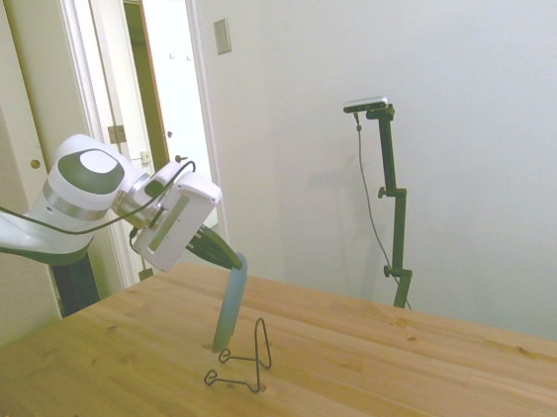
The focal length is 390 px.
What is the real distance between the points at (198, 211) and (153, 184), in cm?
8.2
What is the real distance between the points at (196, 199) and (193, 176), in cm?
3.7
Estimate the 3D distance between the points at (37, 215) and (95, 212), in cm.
8.2
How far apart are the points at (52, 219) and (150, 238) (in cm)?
17.6
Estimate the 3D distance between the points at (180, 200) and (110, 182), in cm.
11.7
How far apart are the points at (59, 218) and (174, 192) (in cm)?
16.9
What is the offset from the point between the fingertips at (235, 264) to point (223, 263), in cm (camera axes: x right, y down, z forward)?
-2.2, -0.3, -0.9
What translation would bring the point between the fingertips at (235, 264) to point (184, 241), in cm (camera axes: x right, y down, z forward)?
-8.8, -4.1, -2.0
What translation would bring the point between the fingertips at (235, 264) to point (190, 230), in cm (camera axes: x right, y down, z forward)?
-7.6, -6.0, -3.5
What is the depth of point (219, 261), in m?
0.672
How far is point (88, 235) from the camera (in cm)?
57.9
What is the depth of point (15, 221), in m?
0.553
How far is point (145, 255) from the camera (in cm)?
69.5
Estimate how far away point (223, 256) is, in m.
0.664
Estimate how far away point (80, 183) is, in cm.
51.9
